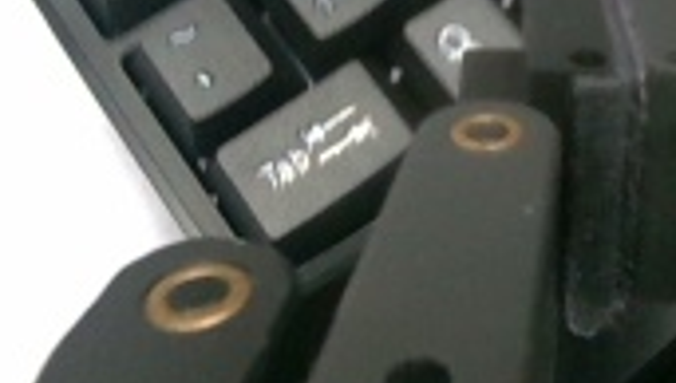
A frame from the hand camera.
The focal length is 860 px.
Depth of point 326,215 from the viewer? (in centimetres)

10.9 cm

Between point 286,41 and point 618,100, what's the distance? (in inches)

2.1 in

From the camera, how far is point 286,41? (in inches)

4.7 in

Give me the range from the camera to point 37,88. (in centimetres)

14.1 cm

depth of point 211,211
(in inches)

4.5 in

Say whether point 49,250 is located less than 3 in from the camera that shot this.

No

